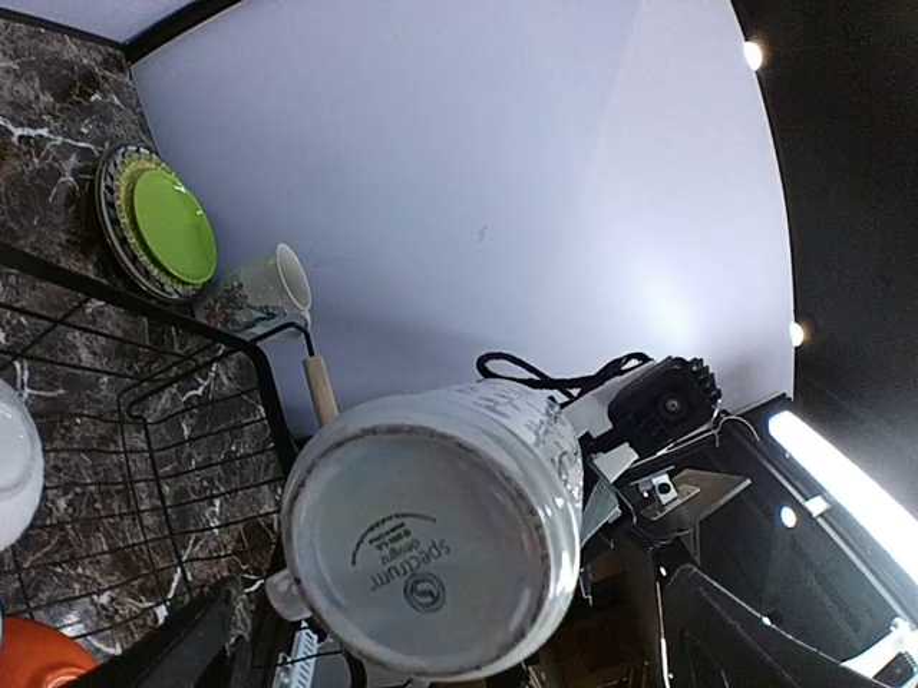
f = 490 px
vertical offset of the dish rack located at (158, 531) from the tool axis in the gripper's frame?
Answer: 0.224m down.
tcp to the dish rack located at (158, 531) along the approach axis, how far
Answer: Around 0.214m.
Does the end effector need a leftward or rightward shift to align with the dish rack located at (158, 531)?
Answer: Left.
